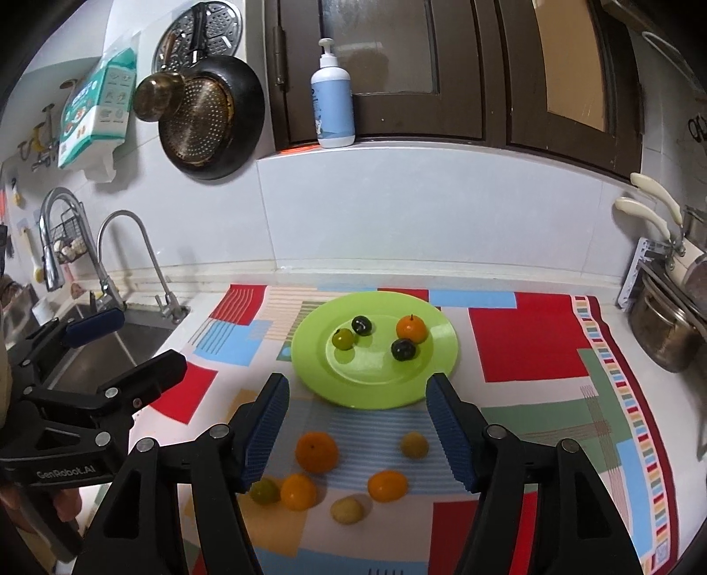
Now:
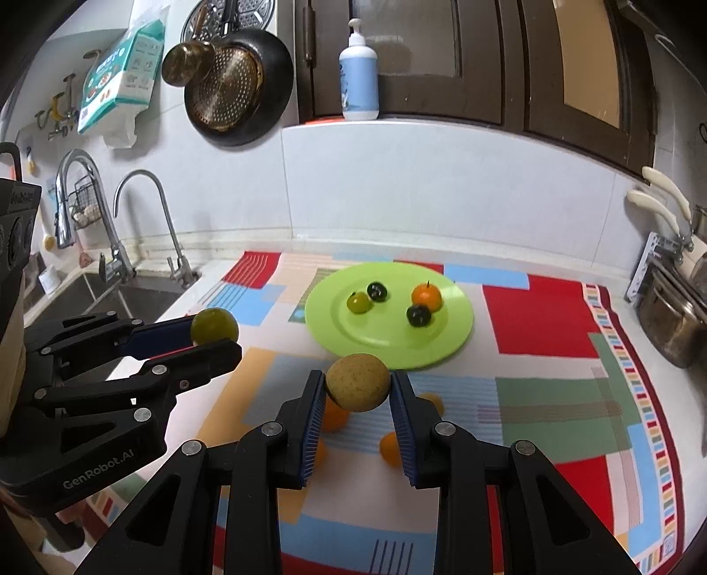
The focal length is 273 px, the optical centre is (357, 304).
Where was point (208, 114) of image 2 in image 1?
[182, 149]
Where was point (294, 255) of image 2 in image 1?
[279, 288]
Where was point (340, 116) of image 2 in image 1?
[316, 143]
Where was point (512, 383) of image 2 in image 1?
[498, 413]
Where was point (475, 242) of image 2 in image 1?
[460, 264]
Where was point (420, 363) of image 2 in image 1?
[406, 400]
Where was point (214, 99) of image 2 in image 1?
[187, 133]
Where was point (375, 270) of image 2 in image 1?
[359, 301]
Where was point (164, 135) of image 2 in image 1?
[143, 168]
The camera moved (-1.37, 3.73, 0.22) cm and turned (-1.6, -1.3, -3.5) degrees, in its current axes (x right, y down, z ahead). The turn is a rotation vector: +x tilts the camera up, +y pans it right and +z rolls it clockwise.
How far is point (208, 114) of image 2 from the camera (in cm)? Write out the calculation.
In image 1: (182, 149)
Lens distortion: too large to triangulate
Estimated depth ≈ 32.4 cm
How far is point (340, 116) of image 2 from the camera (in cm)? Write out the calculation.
In image 1: (316, 143)
Lens distortion: too large to triangulate
Estimated depth ≈ 39.5 cm
